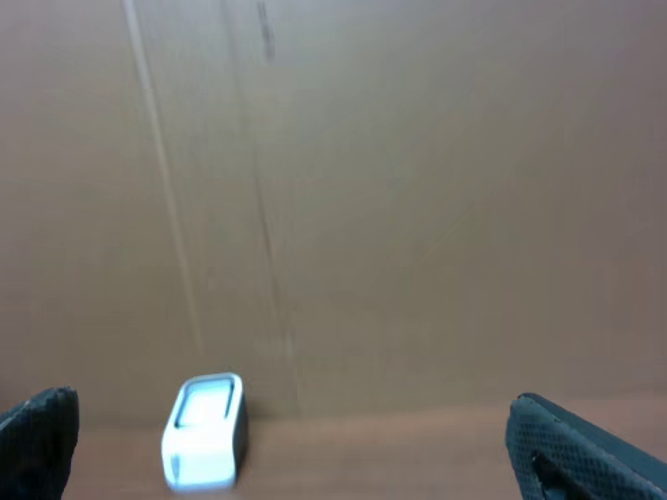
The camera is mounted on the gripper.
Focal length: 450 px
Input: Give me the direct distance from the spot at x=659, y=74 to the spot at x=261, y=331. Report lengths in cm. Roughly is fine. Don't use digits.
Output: fifty-nine centimetres
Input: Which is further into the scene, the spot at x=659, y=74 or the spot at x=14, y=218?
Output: the spot at x=14, y=218
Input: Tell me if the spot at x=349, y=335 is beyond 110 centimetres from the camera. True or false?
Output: false
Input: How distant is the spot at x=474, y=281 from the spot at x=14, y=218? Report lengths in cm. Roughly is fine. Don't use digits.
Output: seventy-three centimetres
